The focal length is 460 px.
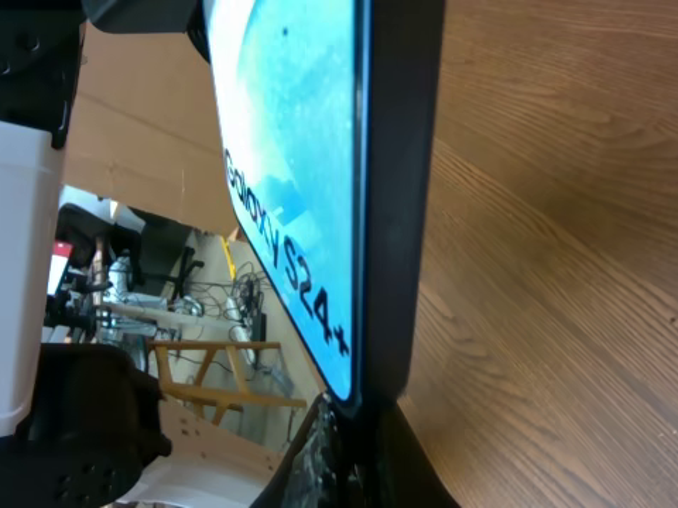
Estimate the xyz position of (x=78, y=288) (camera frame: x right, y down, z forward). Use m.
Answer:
(-1.277, 0.170, 2.337)

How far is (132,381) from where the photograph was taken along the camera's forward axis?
34.1 cm

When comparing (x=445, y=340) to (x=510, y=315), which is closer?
(x=510, y=315)

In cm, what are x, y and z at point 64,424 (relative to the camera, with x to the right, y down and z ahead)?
(-16.1, 10.0, 28.0)

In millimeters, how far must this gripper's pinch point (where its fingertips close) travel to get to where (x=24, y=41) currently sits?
178

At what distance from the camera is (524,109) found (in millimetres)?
556

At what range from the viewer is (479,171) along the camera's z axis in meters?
0.59

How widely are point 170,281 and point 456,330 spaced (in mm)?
3350

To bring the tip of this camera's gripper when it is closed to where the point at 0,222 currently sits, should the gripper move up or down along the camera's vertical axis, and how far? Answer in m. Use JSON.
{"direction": "up", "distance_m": 0.048}

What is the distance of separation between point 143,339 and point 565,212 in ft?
6.90

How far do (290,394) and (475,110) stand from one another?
191.8cm

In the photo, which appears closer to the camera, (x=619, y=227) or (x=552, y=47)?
(x=619, y=227)

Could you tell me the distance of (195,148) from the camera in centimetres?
78.7

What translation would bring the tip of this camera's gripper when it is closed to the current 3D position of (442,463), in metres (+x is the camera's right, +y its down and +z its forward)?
(0.114, 0.207, 0.423)

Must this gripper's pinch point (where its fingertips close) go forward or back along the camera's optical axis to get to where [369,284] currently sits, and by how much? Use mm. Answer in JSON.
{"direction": "back", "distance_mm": 38}

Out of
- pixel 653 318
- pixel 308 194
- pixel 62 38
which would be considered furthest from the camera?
pixel 653 318

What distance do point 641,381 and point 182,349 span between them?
214.3cm

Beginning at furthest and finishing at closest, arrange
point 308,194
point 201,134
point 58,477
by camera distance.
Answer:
point 201,134
point 58,477
point 308,194

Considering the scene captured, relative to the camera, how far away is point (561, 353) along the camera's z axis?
0.44 m

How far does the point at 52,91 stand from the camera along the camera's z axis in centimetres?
18.1

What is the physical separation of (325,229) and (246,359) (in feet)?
8.54

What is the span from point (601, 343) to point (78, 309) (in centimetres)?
230.1

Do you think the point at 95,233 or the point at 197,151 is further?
the point at 95,233

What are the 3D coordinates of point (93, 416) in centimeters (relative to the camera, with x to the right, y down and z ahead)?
(-15.0, 10.1, 29.2)

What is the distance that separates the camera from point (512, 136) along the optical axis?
22.09 inches

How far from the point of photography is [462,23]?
0.70m

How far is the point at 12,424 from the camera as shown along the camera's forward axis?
25.4 centimetres
